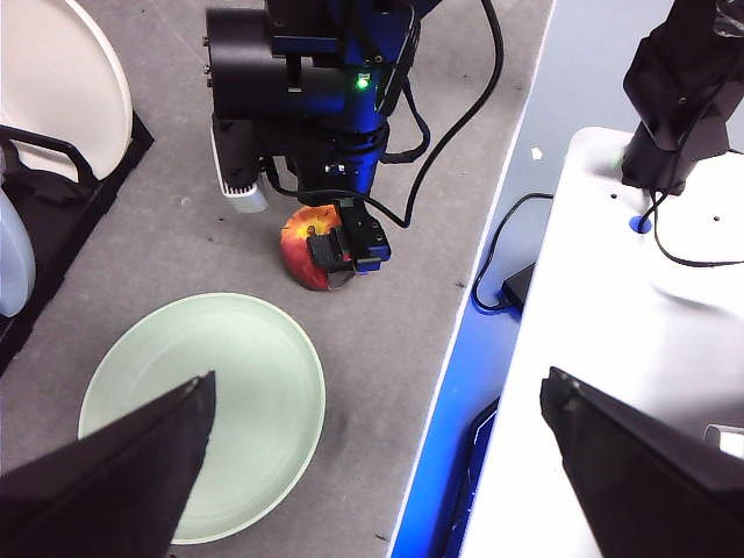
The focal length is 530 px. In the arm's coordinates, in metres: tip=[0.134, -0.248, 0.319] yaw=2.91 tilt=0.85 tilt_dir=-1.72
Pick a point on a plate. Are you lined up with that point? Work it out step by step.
Plate: pixel (236, 336)
Where the gripper would land, going straight down: (421, 506)
Gap right in the image ≈ -0.160 m
Gap up in the image ≈ 0.141 m
Image right, in the arm's axes = (cos(yaw), sin(yaw)) = (cos(2.91), sin(2.91)) = (-0.973, 0.230)
Image up, in the arm's axes = (-sin(yaw), cos(yaw)) = (-0.230, -0.973)
Move = gap right * image right + gap up * image up = -0.160 * (-0.973, 0.230) + 0.141 * (-0.230, -0.973) = (0.123, -0.174) m
Target = tip + move = (0.134, -0.248) + (0.123, -0.174) = (0.257, -0.422) m
Length of the move = sqrt(0.123^2 + (-0.174)^2) = 0.213 m
Lined up (within 0.02 m)? 0.213 >= 0.02, so no
